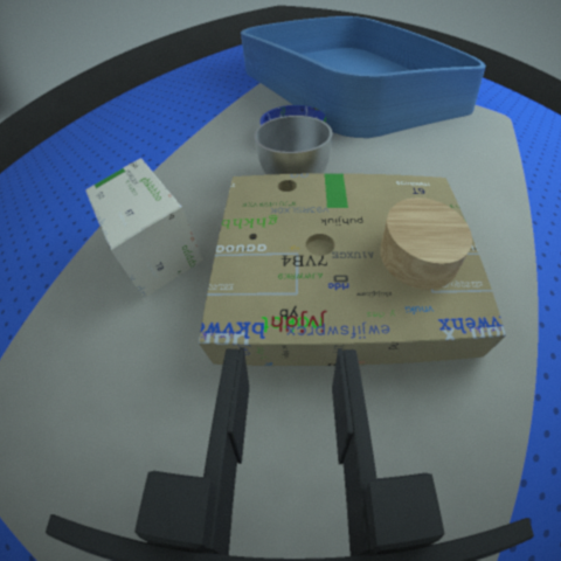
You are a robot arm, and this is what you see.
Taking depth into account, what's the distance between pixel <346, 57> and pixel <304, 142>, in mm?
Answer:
290
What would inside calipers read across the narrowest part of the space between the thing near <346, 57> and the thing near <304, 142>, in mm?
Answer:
49
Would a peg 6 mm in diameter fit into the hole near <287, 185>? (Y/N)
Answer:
Y
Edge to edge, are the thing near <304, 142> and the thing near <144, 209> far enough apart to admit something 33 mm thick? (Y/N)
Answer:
Y
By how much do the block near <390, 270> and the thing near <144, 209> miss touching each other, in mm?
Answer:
17
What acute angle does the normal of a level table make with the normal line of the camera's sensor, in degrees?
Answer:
35
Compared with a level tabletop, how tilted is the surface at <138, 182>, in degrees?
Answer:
0
